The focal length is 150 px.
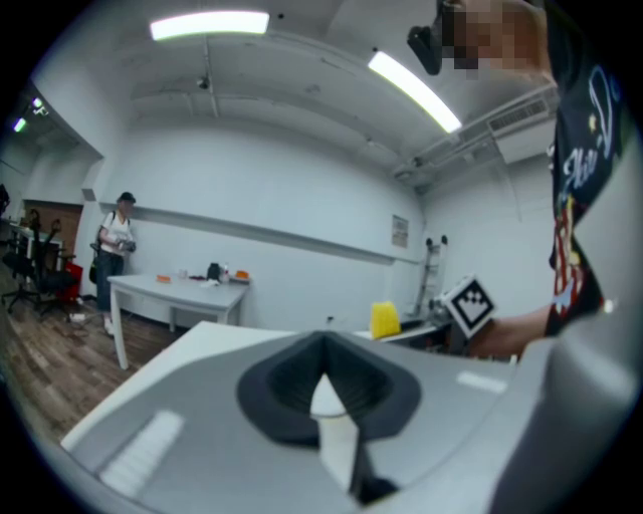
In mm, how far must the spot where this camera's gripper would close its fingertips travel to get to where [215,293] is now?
1268

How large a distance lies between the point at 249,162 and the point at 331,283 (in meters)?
2.022

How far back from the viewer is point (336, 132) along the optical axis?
1.910 metres

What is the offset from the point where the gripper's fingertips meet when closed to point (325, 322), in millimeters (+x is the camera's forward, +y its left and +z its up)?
(1991, -20, -914)

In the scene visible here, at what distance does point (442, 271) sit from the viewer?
2.258 m

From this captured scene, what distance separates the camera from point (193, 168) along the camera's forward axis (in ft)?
4.719

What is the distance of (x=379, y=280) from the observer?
246.6 cm

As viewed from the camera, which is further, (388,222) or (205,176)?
(388,222)

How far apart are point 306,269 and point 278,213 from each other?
82.5 centimetres

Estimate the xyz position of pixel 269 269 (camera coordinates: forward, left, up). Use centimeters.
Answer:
(186.3, 67.8, -16.6)

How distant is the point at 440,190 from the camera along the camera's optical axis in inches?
98.73

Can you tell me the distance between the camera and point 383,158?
90.07 inches

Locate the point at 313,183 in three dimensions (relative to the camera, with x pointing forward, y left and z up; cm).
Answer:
(201.4, 12.9, 103.8)

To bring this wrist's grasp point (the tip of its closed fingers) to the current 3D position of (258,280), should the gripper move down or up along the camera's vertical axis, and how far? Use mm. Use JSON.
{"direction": "down", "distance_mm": 250}

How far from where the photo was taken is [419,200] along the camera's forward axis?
286.7 cm

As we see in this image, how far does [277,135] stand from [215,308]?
236.6cm

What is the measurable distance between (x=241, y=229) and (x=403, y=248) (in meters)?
2.642

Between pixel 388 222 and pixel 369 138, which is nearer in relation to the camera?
pixel 369 138

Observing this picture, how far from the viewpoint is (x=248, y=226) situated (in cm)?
173.6

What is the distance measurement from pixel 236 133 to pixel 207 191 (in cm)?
97.9

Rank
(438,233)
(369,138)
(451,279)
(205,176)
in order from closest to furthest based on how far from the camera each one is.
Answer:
(205,176), (369,138), (451,279), (438,233)

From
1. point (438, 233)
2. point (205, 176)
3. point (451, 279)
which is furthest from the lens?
point (438, 233)

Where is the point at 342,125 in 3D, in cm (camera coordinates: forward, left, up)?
(171.4, -26.4, 182.0)

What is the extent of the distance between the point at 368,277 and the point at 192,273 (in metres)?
2.492

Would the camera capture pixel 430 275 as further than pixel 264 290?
Yes

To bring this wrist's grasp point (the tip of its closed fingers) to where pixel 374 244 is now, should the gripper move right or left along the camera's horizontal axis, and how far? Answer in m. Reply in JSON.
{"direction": "right", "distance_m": 0.808}

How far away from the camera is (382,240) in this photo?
2407mm
